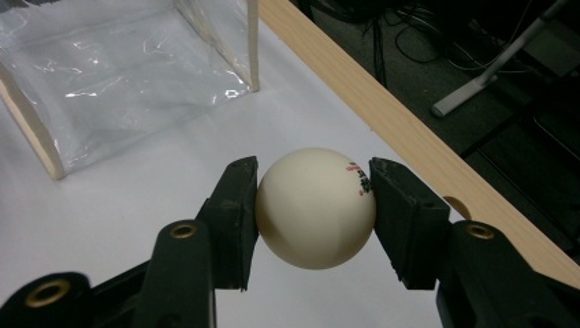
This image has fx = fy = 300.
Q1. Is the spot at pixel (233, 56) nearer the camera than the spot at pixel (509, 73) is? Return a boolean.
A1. true

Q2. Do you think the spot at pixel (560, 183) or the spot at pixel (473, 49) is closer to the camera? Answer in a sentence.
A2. Between the spot at pixel (473, 49) and the spot at pixel (560, 183), the nearer to the camera turns out to be the spot at pixel (560, 183).

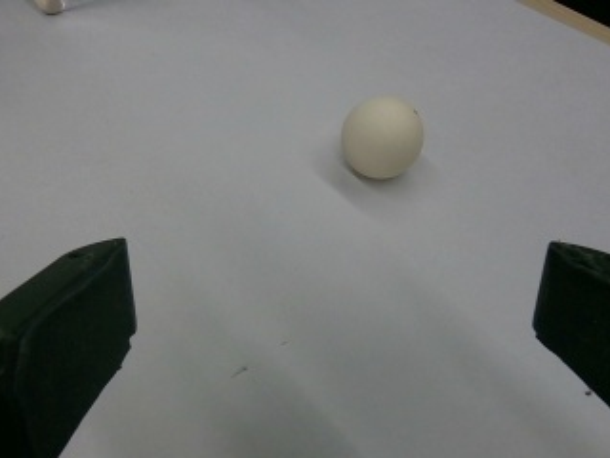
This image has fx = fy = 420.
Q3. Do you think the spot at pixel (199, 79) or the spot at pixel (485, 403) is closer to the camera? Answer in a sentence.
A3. Between the spot at pixel (485, 403) and the spot at pixel (199, 79), the nearer to the camera turns out to be the spot at pixel (485, 403).

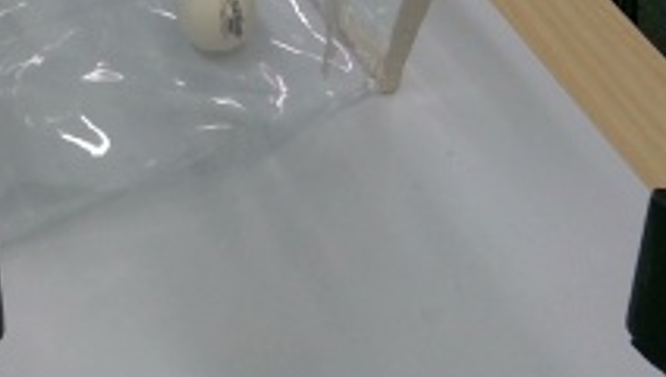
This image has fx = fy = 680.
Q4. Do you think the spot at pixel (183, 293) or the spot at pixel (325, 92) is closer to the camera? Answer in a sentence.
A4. Between the spot at pixel (325, 92) and the spot at pixel (183, 293), the nearer to the camera turns out to be the spot at pixel (183, 293).

